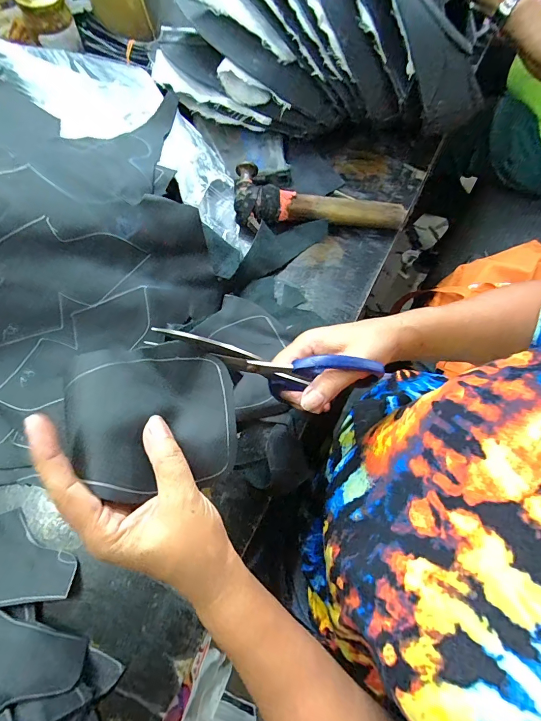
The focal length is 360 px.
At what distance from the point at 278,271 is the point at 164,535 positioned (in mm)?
332

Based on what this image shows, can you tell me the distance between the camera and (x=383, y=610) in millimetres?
244

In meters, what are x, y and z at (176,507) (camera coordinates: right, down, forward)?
(-0.060, 0.093, 0.229)

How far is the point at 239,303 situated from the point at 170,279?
0.079m

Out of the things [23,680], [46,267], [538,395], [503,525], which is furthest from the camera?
[46,267]

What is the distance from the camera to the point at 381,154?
0.533 meters

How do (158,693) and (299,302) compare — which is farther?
(299,302)

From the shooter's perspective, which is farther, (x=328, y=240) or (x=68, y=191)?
(x=328, y=240)

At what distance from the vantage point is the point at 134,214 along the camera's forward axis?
1.162 feet

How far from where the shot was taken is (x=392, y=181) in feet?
1.688

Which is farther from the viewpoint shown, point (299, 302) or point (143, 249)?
point (299, 302)

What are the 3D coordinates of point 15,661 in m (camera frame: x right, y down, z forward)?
(-0.206, 0.243, 0.292)

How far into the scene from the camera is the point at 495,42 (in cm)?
51.5

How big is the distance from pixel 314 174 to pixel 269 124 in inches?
3.48

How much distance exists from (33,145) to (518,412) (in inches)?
19.62

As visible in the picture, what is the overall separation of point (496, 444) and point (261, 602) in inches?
7.59

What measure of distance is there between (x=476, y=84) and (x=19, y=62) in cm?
66.2

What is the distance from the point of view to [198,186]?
0.432 m

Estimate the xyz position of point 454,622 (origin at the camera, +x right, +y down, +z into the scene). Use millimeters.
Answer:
(101, 144, 199)

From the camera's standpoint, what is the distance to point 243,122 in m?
0.493

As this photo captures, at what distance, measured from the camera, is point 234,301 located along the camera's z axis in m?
0.412

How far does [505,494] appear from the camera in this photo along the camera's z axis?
22.0 centimetres

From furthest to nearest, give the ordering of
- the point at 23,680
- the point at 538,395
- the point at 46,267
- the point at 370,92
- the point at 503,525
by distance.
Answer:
the point at 370,92 → the point at 46,267 → the point at 23,680 → the point at 538,395 → the point at 503,525
